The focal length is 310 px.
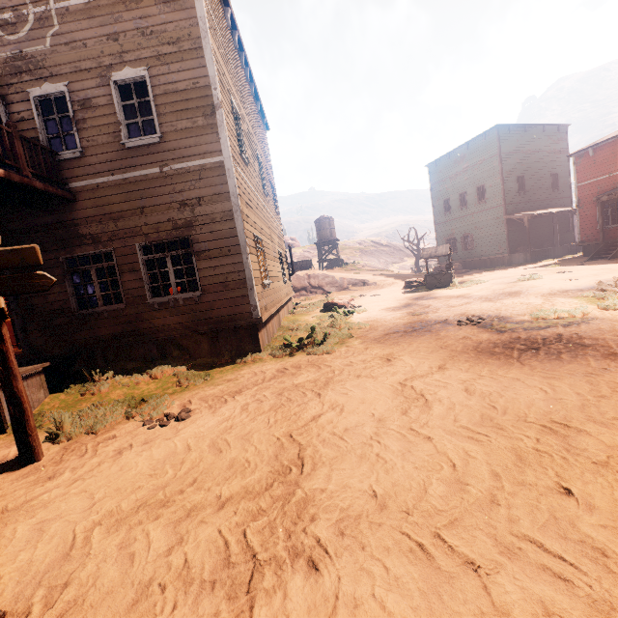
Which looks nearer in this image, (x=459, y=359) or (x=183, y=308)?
(x=459, y=359)

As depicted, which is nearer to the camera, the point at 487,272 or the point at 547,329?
the point at 547,329

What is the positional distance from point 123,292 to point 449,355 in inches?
307

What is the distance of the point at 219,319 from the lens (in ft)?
26.2

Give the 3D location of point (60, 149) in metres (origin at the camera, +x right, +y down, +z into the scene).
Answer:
(-7.02, -4.51, 8.72)

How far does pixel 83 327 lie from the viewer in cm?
808

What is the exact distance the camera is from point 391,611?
5.48ft

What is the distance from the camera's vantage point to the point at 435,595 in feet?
5.71

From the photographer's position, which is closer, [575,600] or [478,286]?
[575,600]

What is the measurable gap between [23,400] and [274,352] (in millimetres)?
4639

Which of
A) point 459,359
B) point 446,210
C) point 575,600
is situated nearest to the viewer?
point 575,600

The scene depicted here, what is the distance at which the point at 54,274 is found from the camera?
26.0ft

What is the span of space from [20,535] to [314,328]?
616 cm

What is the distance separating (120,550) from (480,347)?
6.03 m

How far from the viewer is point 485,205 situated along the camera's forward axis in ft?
87.2

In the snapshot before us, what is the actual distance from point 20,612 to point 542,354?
6.55 m

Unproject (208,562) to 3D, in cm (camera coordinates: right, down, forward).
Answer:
(-71, 179, 219)

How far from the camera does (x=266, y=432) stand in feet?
12.9

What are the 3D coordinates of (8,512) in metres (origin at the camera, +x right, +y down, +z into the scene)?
(-3.07, 2.07, 3.15)

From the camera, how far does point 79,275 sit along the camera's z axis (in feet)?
26.6

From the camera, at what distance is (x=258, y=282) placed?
8617mm

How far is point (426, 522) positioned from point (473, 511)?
361 mm

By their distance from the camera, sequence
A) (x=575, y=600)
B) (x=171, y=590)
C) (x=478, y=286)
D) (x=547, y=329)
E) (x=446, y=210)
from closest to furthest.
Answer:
(x=575, y=600)
(x=171, y=590)
(x=547, y=329)
(x=478, y=286)
(x=446, y=210)
